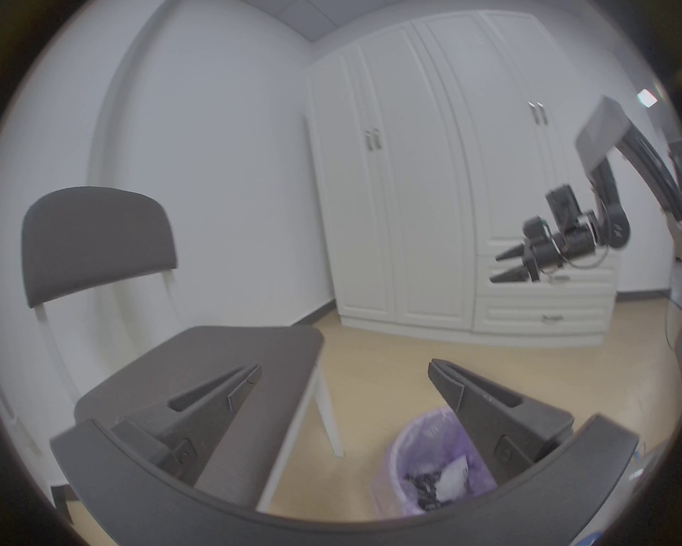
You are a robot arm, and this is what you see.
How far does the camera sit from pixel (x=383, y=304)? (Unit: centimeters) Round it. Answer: 101 cm
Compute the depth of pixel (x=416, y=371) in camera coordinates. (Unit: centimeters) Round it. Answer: 71 cm
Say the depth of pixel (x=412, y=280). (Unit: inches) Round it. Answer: 35 in
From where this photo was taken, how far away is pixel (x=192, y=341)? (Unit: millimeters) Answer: 317 mm
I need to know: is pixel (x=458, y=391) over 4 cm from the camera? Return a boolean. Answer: True
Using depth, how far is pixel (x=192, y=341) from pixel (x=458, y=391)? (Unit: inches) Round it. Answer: 18 in
